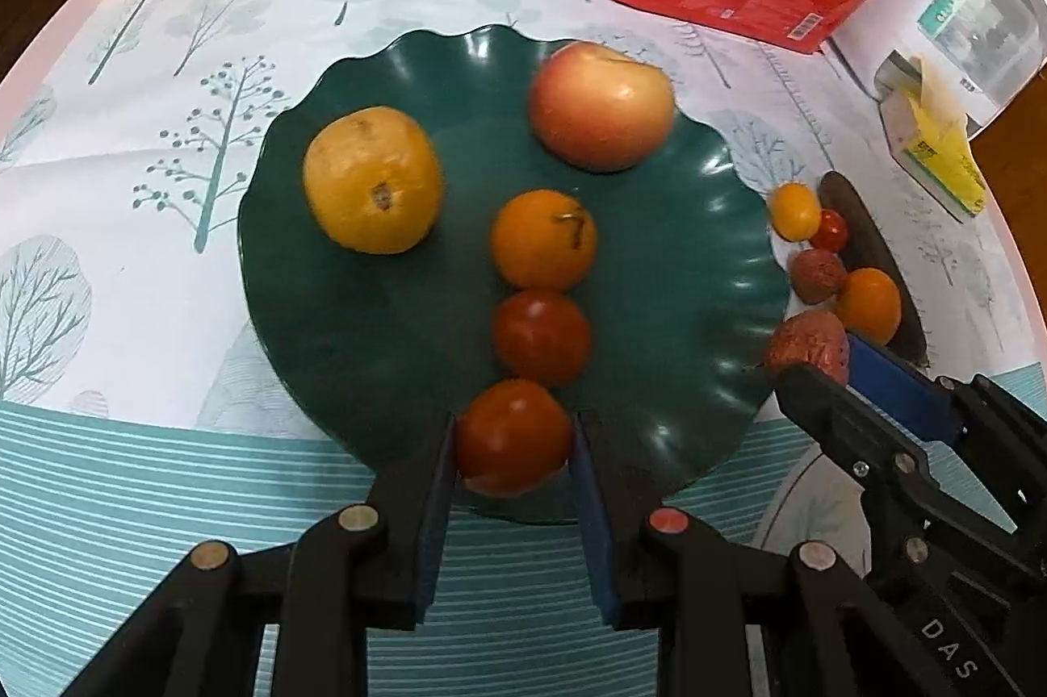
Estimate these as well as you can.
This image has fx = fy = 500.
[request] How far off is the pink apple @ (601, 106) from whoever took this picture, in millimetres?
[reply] 196
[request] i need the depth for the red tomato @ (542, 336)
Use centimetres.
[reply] 16.8
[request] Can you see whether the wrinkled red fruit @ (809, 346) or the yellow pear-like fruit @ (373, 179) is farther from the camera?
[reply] yellow pear-like fruit
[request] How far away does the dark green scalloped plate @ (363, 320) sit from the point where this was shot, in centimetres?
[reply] 17.9
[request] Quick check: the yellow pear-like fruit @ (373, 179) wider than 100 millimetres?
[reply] no
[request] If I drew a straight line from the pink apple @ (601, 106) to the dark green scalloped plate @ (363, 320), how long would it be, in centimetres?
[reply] 13.0
